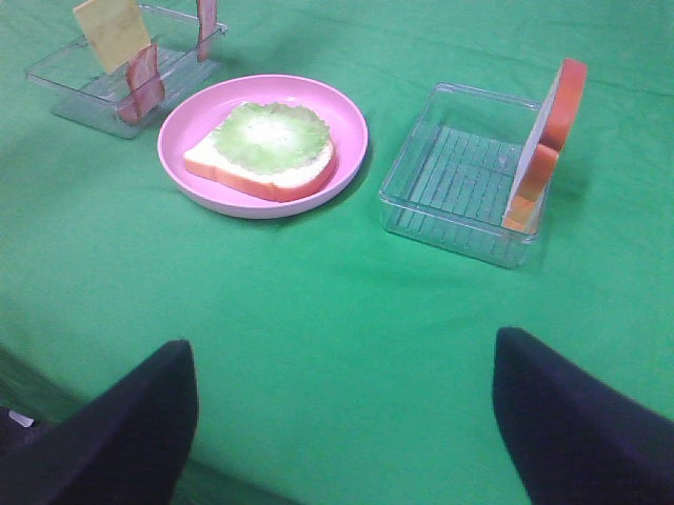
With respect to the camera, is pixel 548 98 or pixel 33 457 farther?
pixel 548 98

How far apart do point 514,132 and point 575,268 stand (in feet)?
0.591

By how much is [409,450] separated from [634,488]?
0.989 feet

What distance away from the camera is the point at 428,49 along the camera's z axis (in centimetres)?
68.5

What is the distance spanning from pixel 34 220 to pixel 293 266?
0.799 feet

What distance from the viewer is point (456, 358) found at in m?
0.393

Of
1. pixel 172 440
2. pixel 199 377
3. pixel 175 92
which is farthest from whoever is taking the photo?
pixel 175 92

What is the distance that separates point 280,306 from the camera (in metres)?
0.423

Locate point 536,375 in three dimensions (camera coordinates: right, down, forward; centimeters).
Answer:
(3.7, 2.6, 9.8)

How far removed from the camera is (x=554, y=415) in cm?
9.3

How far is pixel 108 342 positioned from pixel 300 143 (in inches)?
9.67

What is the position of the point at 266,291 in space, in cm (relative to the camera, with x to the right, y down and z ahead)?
(-5.7, 4.8, 43.2)

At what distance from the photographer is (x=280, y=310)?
0.420 m

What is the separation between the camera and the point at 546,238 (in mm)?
472

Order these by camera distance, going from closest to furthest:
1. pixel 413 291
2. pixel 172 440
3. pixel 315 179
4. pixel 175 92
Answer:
pixel 172 440 → pixel 413 291 → pixel 315 179 → pixel 175 92

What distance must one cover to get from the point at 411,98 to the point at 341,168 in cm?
15.9

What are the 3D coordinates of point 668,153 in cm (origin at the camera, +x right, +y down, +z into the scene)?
(34.3, -8.4, 55.1)

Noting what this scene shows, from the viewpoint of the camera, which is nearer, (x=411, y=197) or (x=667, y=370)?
(x=667, y=370)

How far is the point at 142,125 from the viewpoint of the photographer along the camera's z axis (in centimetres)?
57.3

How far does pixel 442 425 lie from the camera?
36.0cm

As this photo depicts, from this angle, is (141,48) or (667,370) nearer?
(667,370)

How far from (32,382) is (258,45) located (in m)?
0.477

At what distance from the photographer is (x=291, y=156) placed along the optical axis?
0.503 meters
